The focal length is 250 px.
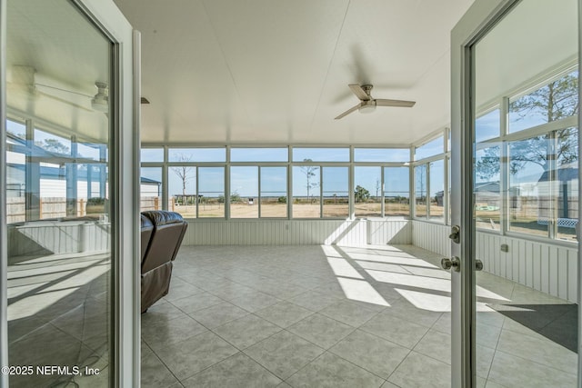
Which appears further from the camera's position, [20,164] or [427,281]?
[427,281]

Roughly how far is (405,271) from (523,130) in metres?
3.73

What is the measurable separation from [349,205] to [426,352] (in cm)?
492

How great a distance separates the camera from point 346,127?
5250 mm

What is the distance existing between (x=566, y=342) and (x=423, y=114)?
4.34 meters

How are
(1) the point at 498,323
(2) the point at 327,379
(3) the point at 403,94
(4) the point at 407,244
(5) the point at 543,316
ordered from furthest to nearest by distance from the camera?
1. (4) the point at 407,244
2. (3) the point at 403,94
3. (2) the point at 327,379
4. (1) the point at 498,323
5. (5) the point at 543,316

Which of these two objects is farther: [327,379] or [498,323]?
[327,379]

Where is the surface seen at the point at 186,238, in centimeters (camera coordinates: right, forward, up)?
(-279, 660, -119)

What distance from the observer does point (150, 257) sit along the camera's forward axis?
2.43 m

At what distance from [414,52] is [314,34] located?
1091 millimetres

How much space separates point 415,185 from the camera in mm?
6668

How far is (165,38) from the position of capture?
231 cm

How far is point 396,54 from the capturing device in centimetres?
258

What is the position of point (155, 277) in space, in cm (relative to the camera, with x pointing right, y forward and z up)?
(-145, 263, -89)

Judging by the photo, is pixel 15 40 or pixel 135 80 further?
pixel 135 80

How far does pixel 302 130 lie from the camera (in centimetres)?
550

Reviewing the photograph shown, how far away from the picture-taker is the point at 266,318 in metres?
2.60

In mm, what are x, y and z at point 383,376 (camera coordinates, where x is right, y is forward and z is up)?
(659, 1758, -1305)

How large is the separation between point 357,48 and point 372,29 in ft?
0.89

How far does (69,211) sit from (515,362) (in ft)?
6.38

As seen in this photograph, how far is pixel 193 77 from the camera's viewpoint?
306cm

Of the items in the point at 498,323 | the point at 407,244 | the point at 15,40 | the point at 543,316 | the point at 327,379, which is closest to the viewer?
the point at 15,40

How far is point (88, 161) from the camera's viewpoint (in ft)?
3.37
